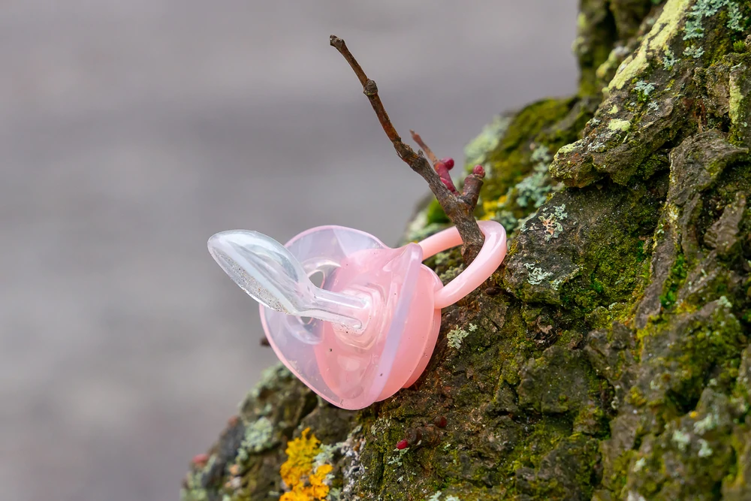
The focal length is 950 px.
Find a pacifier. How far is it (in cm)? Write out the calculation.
Position in the image: (352, 304)
Opposite edges: (221, 268), (485, 279)
Size in pixels = √((485 − 221)² + (279 − 268)²) = 264 px
Physical size ≈ 5.4 cm
Distance from the camera = focal length × physical size ÷ size in pixels = 950 × 5.4 ÷ 264 = 19.4 cm
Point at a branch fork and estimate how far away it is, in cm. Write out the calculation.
Position in the image: (429, 165)
Opposite edges: (332, 34), (483, 239)
Size in pixels = √((483 − 332)² + (239 − 34)²) = 255 px
Physical size ≈ 5.5 cm
Distance from the camera = focal length × physical size ÷ size in pixels = 950 × 5.5 ÷ 255 = 20.5 cm
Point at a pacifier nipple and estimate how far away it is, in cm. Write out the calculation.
Position in the image: (283, 279)
Opposite edges: (209, 239), (366, 326)
Size in pixels = √((366 − 209)² + (326 − 239)²) = 179 px
Physical size ≈ 3.6 cm
Distance from the camera = focal length × physical size ÷ size in pixels = 950 × 3.6 ÷ 179 = 19.1 cm
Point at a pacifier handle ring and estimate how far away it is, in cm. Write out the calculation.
Position in the image: (475, 267)
Opposite edges: (435, 297), (502, 226)
Size in pixels = √((502 − 435)² + (297 − 226)²) = 98 px
Physical size ≈ 2.0 cm
Distance from the camera = focal length × physical size ÷ size in pixels = 950 × 2.0 ÷ 98 = 19.4 cm
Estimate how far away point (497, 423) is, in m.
0.189
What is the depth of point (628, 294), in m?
0.190
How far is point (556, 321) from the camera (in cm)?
19.3
